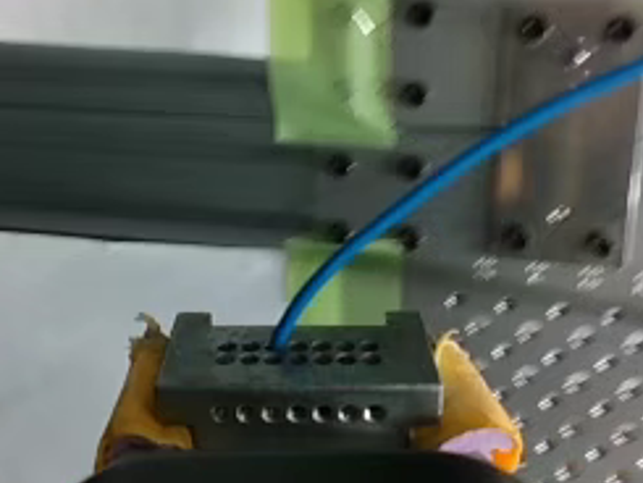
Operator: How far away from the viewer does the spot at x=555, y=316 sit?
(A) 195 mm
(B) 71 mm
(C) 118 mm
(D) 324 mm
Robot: D
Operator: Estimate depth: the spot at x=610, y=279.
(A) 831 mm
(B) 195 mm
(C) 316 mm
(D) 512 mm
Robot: C
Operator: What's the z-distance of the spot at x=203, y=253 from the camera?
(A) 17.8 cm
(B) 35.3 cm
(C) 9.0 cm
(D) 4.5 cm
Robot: B
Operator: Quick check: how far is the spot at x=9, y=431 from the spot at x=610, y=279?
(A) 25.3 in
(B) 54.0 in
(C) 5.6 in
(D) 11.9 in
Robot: D
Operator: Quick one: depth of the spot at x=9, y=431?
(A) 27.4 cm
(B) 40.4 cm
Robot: B
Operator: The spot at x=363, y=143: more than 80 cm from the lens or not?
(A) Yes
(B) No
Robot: B
